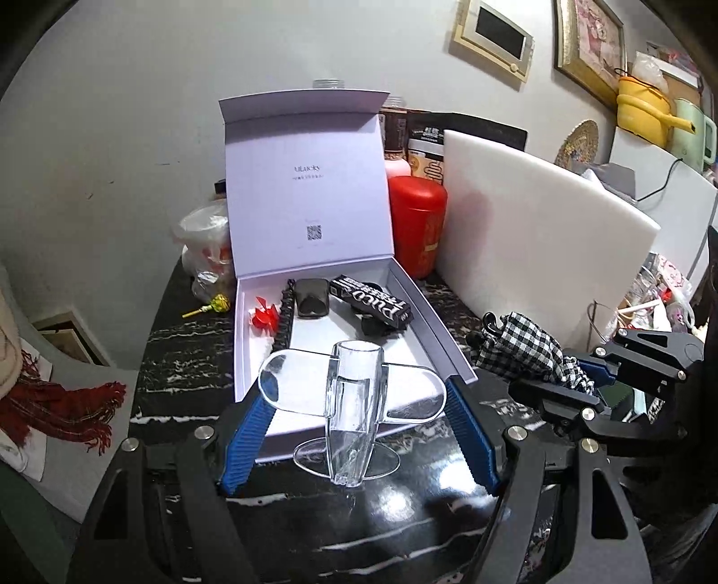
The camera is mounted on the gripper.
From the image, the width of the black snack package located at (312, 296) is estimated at 4.2cm.
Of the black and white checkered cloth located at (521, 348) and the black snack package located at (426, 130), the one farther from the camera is the black snack package.
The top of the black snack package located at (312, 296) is 4.8cm above the table.
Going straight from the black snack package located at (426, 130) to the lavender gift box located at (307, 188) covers 25.7cm.
